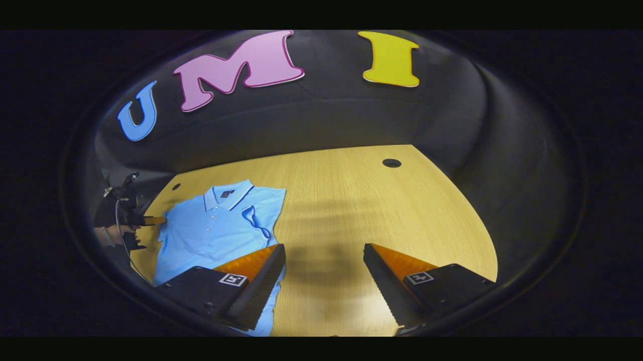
Query: Need depth of the shirt at (216, 235) from the camera. Use cm. Use a full sentence.
Result: From where the picture was taken, the shirt at (216, 235) is about 28.4 cm away.
Query: How much distance lies between the shirt at (216, 235) and point (309, 119), point to point, in cm? Use a full sentence.
Result: The straight-line distance between the shirt at (216, 235) and point (309, 119) is 45.3 cm.
Query: How far off is point (309, 119) from whoever took this picture, in cm? Use a full sentence.
Result: The distance between the lens and point (309, 119) is 41.7 cm.
